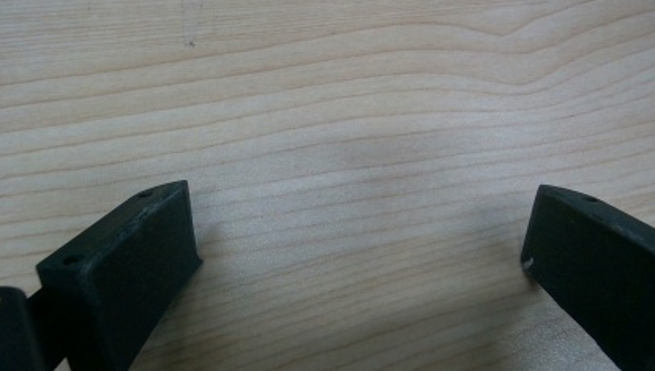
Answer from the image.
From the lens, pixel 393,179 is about 0.11 meters away.
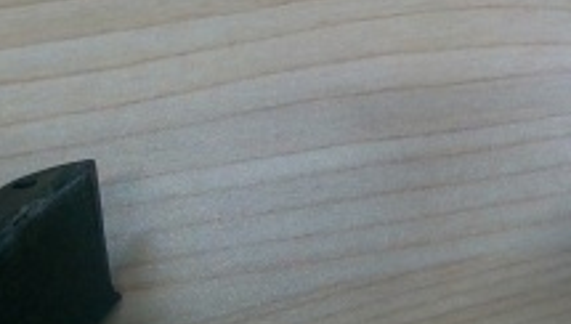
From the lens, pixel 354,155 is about 0.11 meters away.
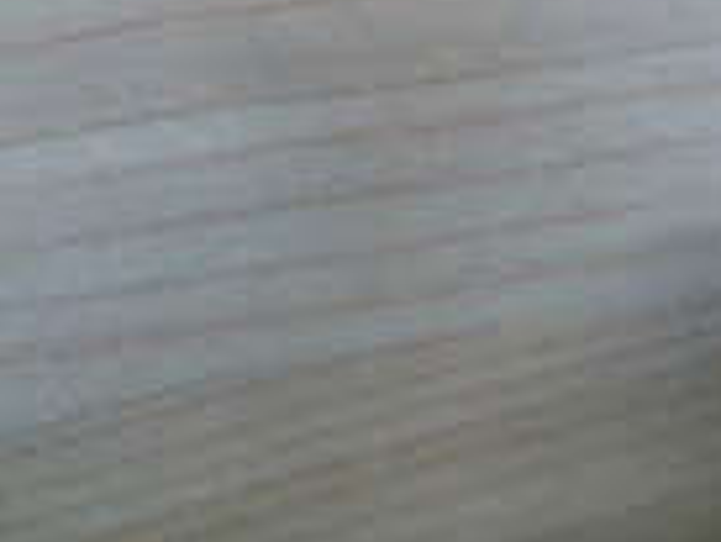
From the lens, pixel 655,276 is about 0.11 meters away.
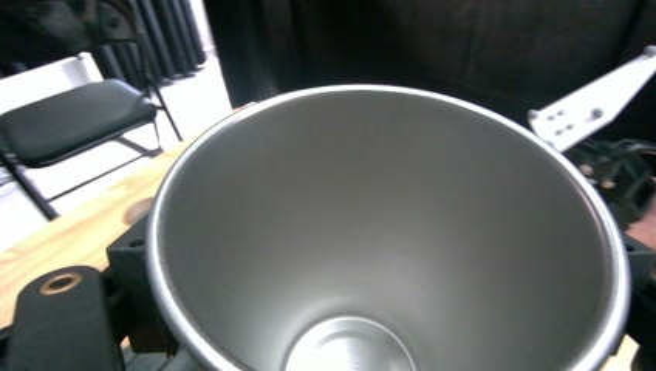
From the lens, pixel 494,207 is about 0.07 meters away.
